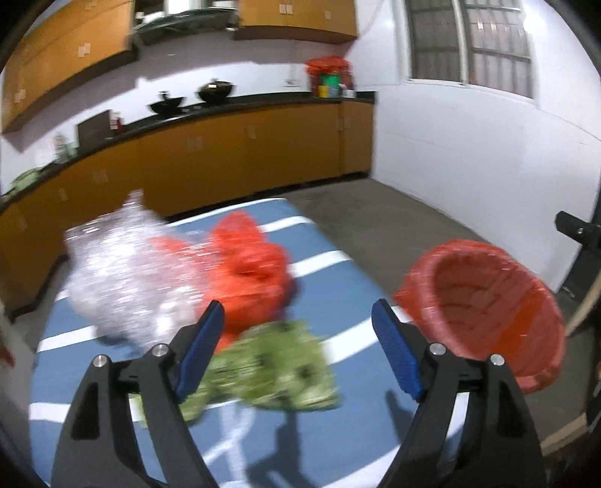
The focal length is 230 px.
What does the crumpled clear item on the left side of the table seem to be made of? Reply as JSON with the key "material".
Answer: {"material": "plastic"}
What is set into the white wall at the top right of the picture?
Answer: a barred window
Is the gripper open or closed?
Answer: The gripper is open.
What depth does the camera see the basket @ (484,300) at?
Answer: 0.34 metres
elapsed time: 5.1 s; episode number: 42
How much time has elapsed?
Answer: 5.1 s
